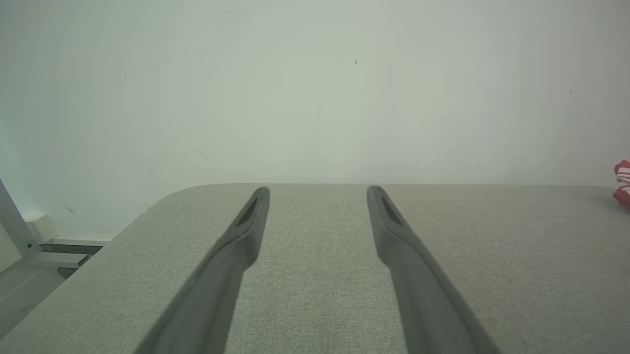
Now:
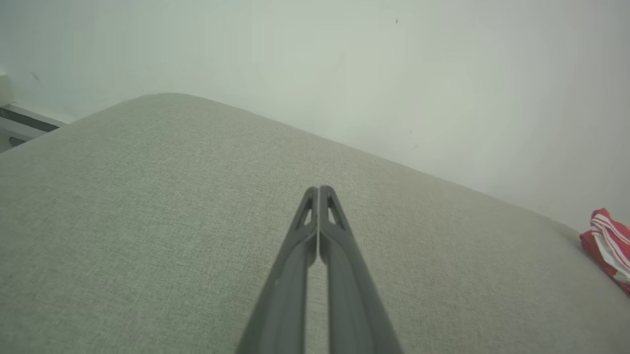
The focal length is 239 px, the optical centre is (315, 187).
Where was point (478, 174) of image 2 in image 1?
[488, 165]
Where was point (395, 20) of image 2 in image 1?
[353, 64]
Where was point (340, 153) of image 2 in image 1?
[341, 195]
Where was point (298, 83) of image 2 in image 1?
[288, 143]
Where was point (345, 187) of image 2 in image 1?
[353, 229]
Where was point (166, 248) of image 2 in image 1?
hidden
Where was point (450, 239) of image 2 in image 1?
[471, 248]
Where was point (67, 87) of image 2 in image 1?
[98, 209]
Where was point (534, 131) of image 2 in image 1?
[525, 107]
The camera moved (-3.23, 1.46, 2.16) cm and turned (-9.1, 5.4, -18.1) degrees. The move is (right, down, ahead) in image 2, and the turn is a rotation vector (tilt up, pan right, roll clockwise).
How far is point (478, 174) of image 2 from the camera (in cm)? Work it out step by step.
Match in image 1: (488, 165)
Lens distortion: small
With the camera's turn undone = (488, 165) rotated by (9.1, -5.4, 18.1) degrees = (462, 178)
Disparity in x = 462 - 478 = -16 px
Pixels from centre = 462 - 315 = 147 px
Depth = (focal length * move right - pixels from centre * move ahead) / disparity = (239 * (-3.23) - 147 * 2.16) / (-16) = (-771.97 - 317.52) / (-16) = -1089.49 / (-16) = 68.1 cm
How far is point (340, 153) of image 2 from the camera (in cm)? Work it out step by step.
Match in image 1: (341, 195)
Lens distortion: small
With the camera's turn undone = (341, 195) rotated by (9.1, -5.4, 18.1) degrees = (321, 162)
Disparity in x = 321 - 340 = -19 px
Pixels from centre = 321 - 315 = 6 px
Depth = (focal length * move right - pixels from centre * move ahead) / disparity = (239 * (-3.23) - 6 * 2.16) / (-19) = (-771.97 - 12.96) / (-19) = -784.93 / (-19) = 41.3 cm
